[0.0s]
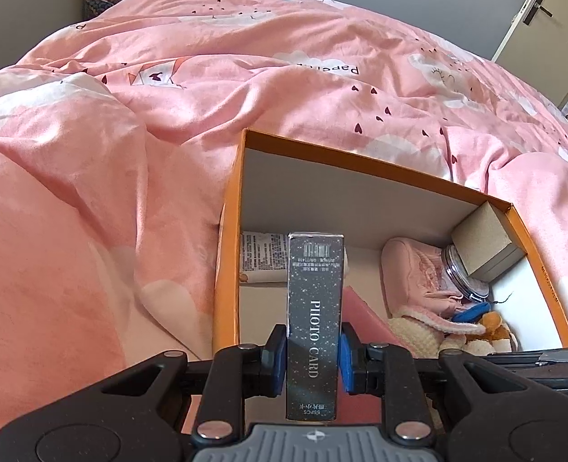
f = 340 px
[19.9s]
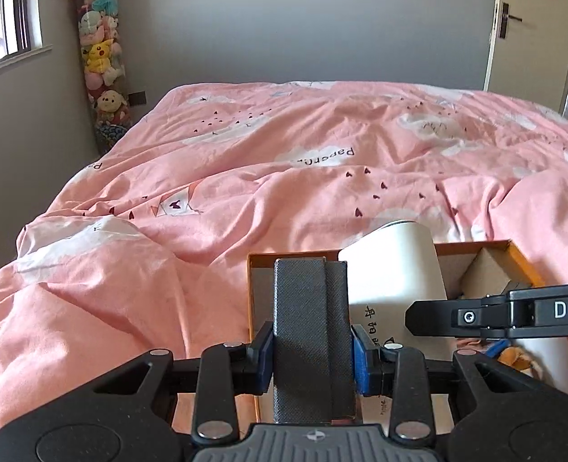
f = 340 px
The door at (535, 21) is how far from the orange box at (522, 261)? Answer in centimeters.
About 230.5 cm.

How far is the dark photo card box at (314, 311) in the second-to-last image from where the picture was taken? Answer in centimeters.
About 14.0 cm.

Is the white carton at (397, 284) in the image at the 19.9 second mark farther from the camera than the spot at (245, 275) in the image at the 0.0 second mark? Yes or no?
No.

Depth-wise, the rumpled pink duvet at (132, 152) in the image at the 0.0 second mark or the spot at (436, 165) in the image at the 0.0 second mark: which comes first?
The rumpled pink duvet at (132, 152) in the image at the 0.0 second mark.

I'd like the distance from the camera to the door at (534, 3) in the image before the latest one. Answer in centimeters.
About 126.7 cm.

